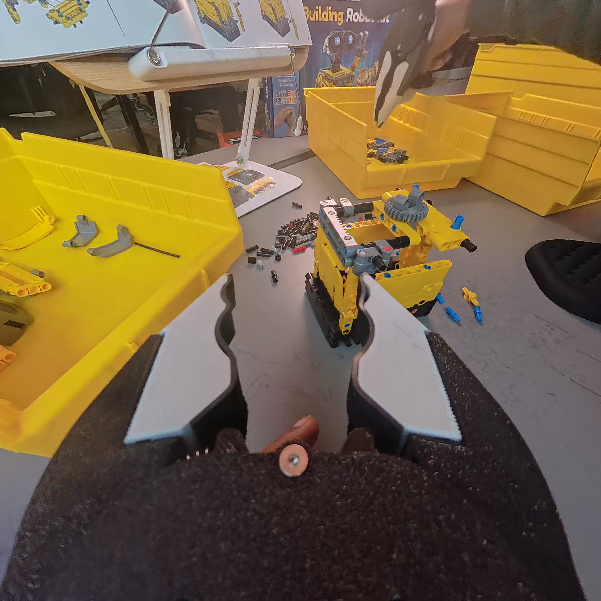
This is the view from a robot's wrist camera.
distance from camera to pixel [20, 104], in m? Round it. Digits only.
1.50
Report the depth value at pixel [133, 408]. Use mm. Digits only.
66
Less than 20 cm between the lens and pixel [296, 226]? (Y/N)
N.
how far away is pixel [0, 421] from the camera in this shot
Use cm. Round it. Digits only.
13
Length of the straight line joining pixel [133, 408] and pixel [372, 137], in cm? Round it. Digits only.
71
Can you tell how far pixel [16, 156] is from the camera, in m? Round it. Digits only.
0.29
